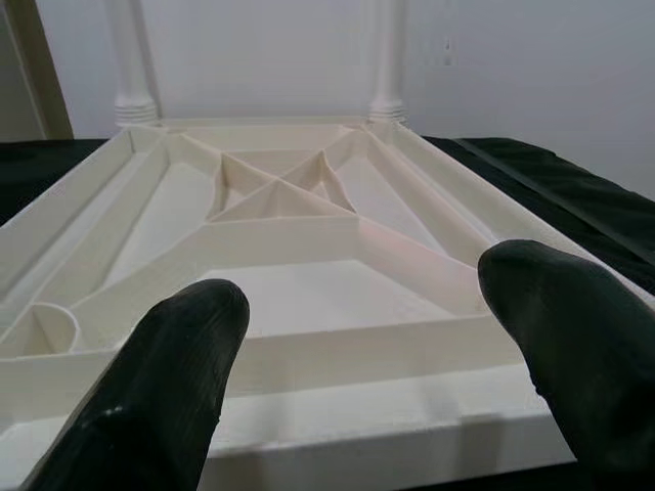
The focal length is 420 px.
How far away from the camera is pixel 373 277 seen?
0.254 metres

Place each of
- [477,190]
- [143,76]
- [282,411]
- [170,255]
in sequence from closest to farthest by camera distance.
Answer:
[282,411], [170,255], [477,190], [143,76]

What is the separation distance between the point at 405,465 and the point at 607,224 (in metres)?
0.310

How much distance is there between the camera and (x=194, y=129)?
1.511 feet

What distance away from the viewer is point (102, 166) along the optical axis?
0.389 metres

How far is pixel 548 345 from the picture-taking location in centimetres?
7.6

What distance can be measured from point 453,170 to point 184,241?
0.780ft

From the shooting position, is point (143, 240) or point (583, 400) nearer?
point (583, 400)

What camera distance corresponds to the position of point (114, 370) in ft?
0.205

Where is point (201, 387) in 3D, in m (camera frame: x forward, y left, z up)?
(0.073, 0.023, -0.026)

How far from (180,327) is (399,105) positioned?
0.457m

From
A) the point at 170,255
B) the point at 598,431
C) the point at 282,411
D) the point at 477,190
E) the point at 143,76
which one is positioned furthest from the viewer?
the point at 143,76

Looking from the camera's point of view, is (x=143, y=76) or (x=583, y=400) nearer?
(x=583, y=400)

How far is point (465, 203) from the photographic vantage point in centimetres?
33.1

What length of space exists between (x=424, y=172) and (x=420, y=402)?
29.6 cm

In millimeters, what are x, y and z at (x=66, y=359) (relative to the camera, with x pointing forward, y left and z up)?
(142, 91, -41)

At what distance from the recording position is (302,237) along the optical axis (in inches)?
10.33

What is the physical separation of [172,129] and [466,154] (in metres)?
0.357

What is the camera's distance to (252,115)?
46.6 centimetres

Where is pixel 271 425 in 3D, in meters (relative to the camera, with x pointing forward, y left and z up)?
(0.149, 0.020, -0.066)

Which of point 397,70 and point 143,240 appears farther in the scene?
point 397,70

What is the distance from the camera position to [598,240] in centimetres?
31.3

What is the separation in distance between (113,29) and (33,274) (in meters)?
0.307
